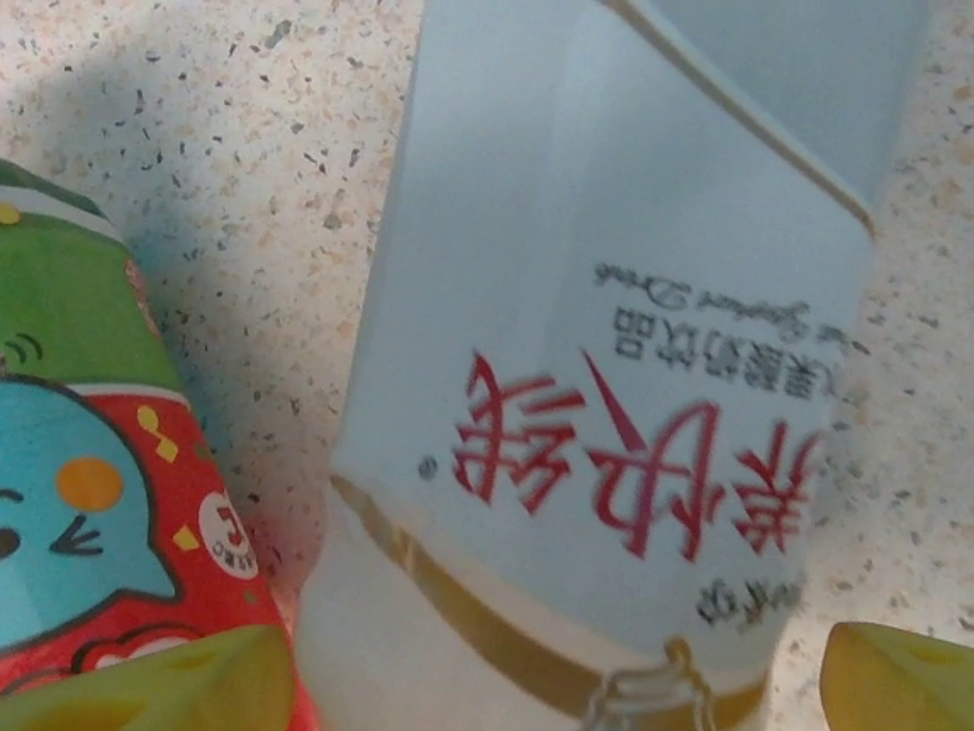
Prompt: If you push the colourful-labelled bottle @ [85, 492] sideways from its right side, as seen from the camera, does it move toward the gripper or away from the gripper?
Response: away from the gripper

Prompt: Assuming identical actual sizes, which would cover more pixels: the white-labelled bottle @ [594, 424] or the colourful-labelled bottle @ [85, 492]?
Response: the white-labelled bottle

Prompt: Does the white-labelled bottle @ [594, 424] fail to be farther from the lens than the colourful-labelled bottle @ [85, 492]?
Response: yes

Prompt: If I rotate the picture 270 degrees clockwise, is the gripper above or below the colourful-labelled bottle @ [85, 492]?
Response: above

